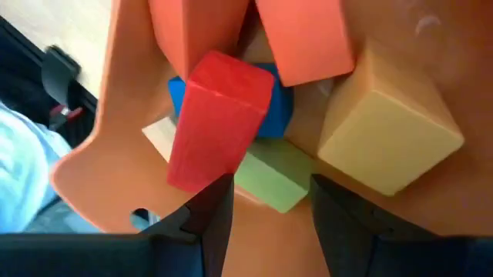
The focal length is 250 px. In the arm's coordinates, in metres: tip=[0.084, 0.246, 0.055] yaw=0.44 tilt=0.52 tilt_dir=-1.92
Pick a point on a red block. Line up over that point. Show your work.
Red block: at (225, 108)
Spot straight below the gripper: (301, 115)
Offset right in the picture ≈ -0.020 m
Offset up in the picture ≈ 0.034 m
Picture right, in the arm's axes = (cos(yaw), sin(yaw)) = (cos(0.44), sin(0.44)) = (0.905, 0.426)
Picture up, in the arm's axes = (-sin(yaw), cos(yaw)) = (-0.426, 0.905)
Move = offset right × picture right + offset up × picture up = -0.020 × (0.905, 0.426) + 0.034 × (-0.426, 0.905) = (-0.033, 0.022) m
Goal = tip + move = (0.084, 0.246) + (-0.033, 0.022) = (0.051, 0.268) m
Distance to move = √((-0.033)² + 0.022²) = 0.040 m
Already lined up (within 0.02 m)? 0.040 ≥ 0.02, so no
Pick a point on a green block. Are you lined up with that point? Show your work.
Green block: at (276, 166)
Spot straight below the gripper: (301, 115)
Offset right in the picture ≈ -0.004 m
Offset up in the picture ≈ -0.013 m
Picture right, in the arm's axes = (cos(yaw), sin(yaw)) = (cos(0.44), sin(0.44)) = (0.905, 0.426)
Picture up, in the arm's axes = (-sin(yaw), cos(yaw)) = (-0.426, 0.905)
Move = offset right × picture right + offset up × picture up = -0.004 × (0.905, 0.426) + (-0.013) × (-0.426, 0.905) = (0.002, -0.013) m
Goal = tip + move = (0.084, 0.246) + (0.002, -0.013) = (0.086, 0.233) m
Distance to move = √(0.002² + (-0.013)²) = 0.013 m
Lined up (within 0.02 m)? 0.013 < 0.02, so yes
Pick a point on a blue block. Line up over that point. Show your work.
Blue block: at (278, 118)
Spot straight below the gripper: (301, 115)
Offset right in the picture ≈ -0.007 m
Offset up in the picture ≈ 0.014 m
Picture right, in the arm's axes = (cos(yaw), sin(yaw)) = (cos(0.44), sin(0.44)) = (0.905, 0.426)
Picture up, in the arm's axes = (-sin(yaw), cos(yaw)) = (-0.426, 0.905)
Move = offset right × picture right + offset up × picture up = -0.007 × (0.905, 0.426) + 0.014 × (-0.426, 0.905) = (-0.012, 0.010) m
Goal = tip + move = (0.084, 0.246) + (-0.012, 0.010) = (0.072, 0.256) m
Distance to move = √((-0.012)² + 0.010²) = 0.016 m
Already lined up (within 0.02 m)? 0.016 < 0.02, so yes
